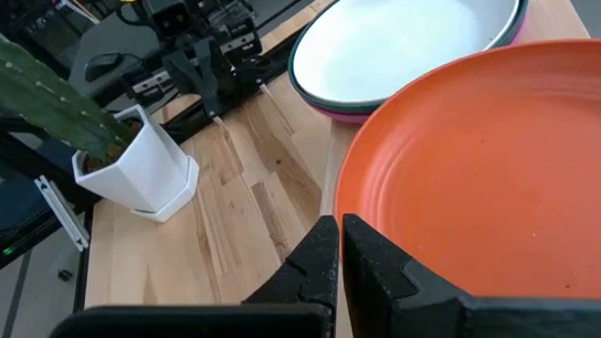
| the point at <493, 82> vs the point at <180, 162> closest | The point at <493, 82> |
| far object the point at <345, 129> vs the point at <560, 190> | The point at <345, 129> |
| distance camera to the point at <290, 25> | 80 cm |
